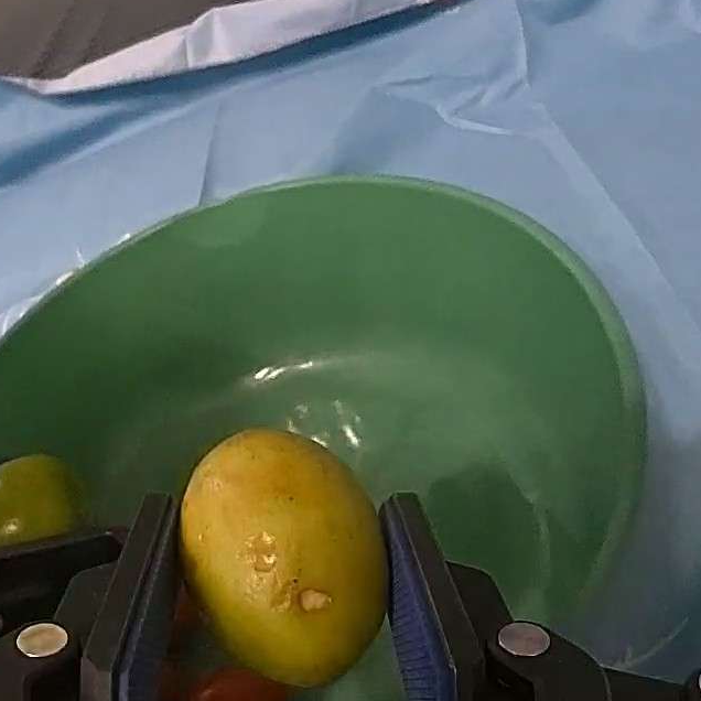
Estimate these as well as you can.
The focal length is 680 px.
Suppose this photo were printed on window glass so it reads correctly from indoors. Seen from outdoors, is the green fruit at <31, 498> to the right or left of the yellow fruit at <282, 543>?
Right
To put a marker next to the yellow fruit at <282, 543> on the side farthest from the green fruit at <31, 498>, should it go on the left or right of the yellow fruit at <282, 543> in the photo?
Right
